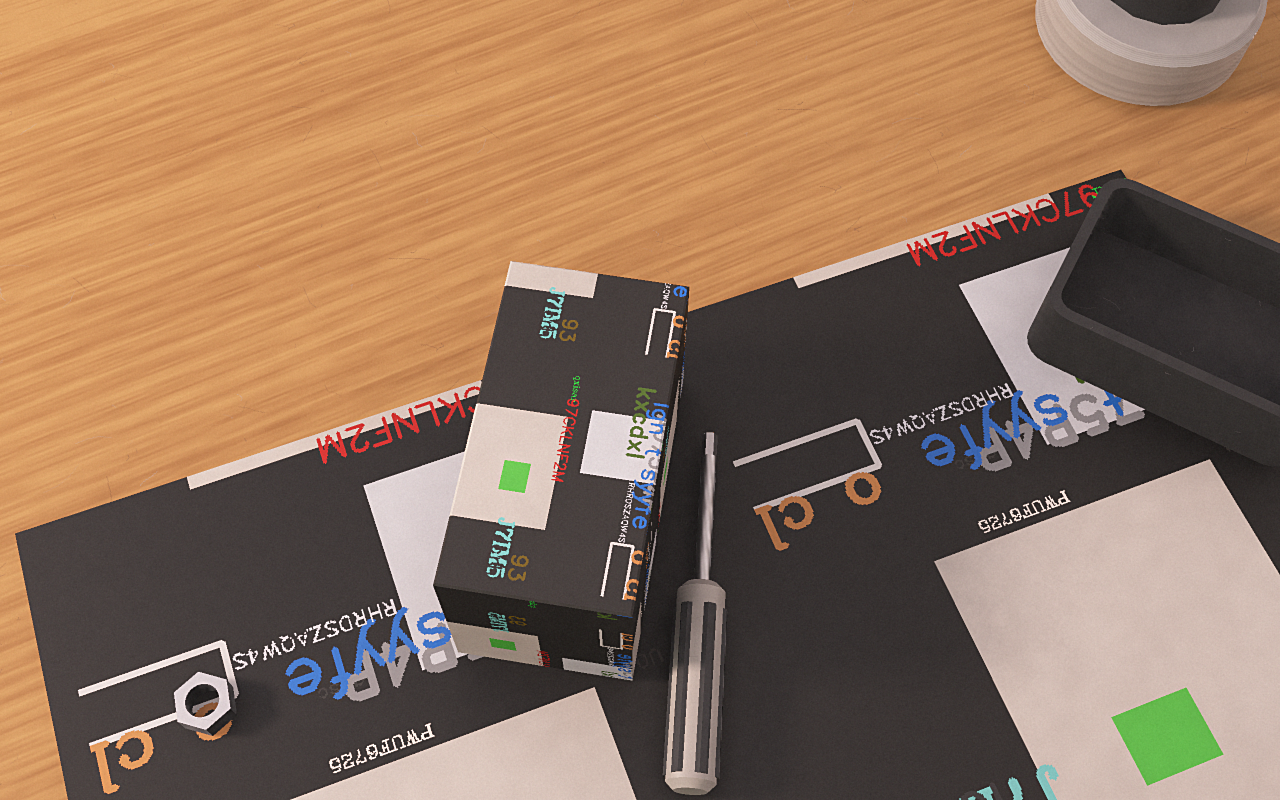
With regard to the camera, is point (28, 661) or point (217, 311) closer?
point (28, 661)

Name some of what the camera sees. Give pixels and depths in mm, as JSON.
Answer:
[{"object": "screwdriver", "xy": [697, 658], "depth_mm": 525}, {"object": "box", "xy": [565, 471], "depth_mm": 493}]

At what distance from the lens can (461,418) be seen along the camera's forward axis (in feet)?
1.931

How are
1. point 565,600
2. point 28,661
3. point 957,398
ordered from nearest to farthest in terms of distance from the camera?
point 565,600
point 28,661
point 957,398

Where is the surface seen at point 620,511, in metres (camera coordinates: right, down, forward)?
(-0.007, 0.038, 0.486)

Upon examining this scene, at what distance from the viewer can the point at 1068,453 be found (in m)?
0.583

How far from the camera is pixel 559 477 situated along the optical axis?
1.613ft

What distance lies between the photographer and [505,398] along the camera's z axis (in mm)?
505

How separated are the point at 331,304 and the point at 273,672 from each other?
16.0 centimetres

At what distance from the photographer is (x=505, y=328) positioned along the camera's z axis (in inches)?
20.38

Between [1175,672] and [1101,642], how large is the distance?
2.9cm

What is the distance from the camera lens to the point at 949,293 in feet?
2.021

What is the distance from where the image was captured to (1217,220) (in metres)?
0.590

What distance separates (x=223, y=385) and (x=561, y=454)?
17.8 centimetres

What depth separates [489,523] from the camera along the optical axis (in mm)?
484

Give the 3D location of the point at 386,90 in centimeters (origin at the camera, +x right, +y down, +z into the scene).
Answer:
(-11.7, -14.3, 66.4)

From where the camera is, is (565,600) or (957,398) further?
(957,398)

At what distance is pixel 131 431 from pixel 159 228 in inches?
3.87
